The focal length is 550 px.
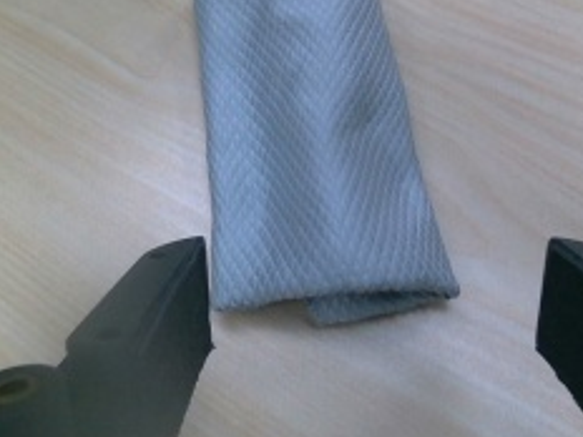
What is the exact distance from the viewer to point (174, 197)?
177 mm

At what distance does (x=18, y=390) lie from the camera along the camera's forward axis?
0.066 m

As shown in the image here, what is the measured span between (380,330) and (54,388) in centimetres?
10.6

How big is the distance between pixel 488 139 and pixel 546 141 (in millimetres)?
19

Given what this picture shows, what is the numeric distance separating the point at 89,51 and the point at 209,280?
3.95 inches

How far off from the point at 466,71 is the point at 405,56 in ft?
0.071

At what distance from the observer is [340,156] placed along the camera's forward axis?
153 millimetres

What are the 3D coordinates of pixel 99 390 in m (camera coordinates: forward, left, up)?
(0.068, 0.023, -0.021)

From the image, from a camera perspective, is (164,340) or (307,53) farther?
(307,53)

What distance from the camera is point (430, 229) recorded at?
154 mm

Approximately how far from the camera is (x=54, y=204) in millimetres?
178

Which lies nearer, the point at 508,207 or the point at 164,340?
the point at 164,340

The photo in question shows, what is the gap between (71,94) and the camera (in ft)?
0.639

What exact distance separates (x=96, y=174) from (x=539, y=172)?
14.3 cm

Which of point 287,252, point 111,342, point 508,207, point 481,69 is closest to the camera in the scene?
point 111,342

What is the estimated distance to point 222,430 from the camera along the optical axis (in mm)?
148

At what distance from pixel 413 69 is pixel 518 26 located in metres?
0.044

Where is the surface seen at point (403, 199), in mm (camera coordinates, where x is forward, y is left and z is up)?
(155, -32, 5)

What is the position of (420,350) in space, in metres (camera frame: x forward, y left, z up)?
(0.152, -0.037, -0.038)

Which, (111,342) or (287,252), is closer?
(111,342)

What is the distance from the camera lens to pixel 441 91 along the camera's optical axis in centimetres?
18.5

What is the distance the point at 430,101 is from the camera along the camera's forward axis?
0.184 meters

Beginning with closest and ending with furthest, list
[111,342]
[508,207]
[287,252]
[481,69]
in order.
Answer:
[111,342] → [287,252] → [508,207] → [481,69]
